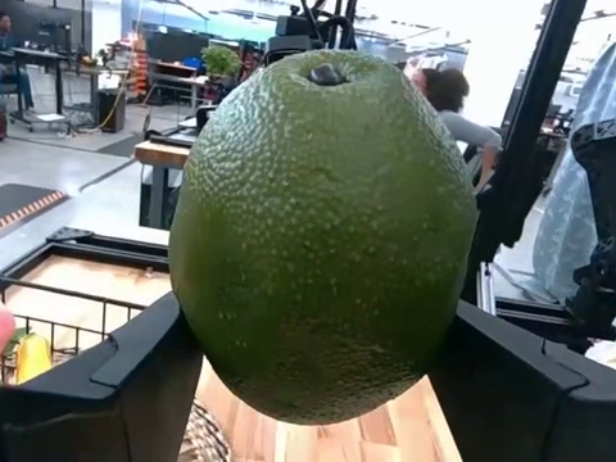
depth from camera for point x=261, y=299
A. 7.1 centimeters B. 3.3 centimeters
A. 7.1 centimeters
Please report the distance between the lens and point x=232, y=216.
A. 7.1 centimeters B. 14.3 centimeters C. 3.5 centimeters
A. 7.1 centimeters
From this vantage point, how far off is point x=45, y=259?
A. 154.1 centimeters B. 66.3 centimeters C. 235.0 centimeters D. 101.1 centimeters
B. 66.3 centimeters
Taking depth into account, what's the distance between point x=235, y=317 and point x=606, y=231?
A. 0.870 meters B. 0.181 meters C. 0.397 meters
A. 0.870 meters
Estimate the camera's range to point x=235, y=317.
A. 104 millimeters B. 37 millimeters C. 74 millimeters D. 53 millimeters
C. 74 millimeters
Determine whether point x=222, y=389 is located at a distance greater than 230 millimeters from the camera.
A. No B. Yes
B. Yes
